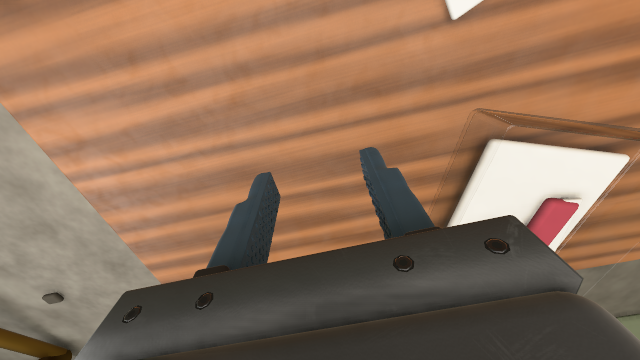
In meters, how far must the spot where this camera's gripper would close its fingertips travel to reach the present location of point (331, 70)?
0.200

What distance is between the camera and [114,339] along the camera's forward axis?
0.059 m

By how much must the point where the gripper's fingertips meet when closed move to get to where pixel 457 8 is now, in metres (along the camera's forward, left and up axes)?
(0.114, -0.151, 0.183)

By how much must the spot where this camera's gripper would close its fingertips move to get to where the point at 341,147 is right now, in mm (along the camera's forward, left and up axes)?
(200, -32, 43)

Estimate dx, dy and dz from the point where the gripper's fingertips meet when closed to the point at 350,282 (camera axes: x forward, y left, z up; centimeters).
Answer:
(-9.6, -0.8, -2.7)

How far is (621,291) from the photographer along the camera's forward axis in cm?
169.3

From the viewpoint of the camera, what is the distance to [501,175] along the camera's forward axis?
0.353 metres

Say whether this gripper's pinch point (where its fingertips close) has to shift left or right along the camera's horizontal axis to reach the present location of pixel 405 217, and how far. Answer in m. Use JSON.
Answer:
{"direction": "right", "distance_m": 0.031}

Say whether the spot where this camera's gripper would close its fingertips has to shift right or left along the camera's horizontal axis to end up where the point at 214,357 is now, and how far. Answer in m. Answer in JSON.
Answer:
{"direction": "left", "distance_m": 0.020}

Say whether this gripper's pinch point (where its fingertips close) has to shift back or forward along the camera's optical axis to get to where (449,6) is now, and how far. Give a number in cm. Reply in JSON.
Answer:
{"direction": "forward", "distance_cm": 11.4}

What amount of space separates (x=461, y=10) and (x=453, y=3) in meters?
0.012

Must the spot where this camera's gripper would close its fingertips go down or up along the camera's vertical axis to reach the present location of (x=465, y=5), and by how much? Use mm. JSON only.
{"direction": "up", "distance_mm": 185}

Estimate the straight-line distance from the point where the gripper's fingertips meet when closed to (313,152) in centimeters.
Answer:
20.7

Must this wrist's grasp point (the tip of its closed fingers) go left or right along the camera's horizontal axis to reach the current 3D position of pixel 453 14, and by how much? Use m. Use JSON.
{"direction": "right", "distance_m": 0.148}

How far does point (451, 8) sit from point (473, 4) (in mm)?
23

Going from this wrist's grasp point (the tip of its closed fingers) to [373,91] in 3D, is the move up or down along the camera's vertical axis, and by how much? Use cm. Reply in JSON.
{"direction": "up", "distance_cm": 11.0}

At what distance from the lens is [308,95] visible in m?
0.316

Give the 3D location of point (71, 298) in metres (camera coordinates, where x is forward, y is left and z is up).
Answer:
(1.618, 1.639, -0.782)

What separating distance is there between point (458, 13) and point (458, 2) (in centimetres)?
1.0

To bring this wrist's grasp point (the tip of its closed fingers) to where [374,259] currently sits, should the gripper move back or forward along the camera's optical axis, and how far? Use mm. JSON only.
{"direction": "back", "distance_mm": 93}
